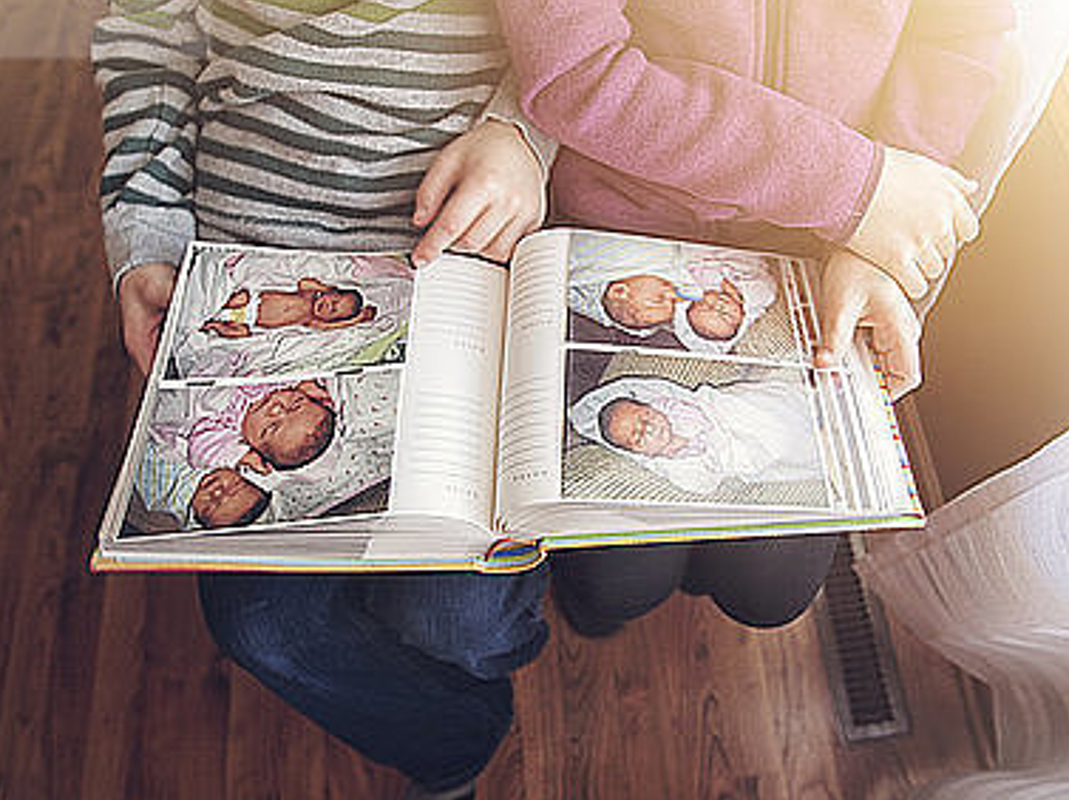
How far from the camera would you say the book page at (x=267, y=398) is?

About 759 millimetres.

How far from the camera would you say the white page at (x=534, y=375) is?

About 755 millimetres.

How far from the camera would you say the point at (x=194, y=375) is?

About 768 millimetres.

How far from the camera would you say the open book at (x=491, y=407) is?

About 771 millimetres.

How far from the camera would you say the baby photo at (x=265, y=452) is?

About 737 millimetres.

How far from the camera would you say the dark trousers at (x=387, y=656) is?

About 908 millimetres.

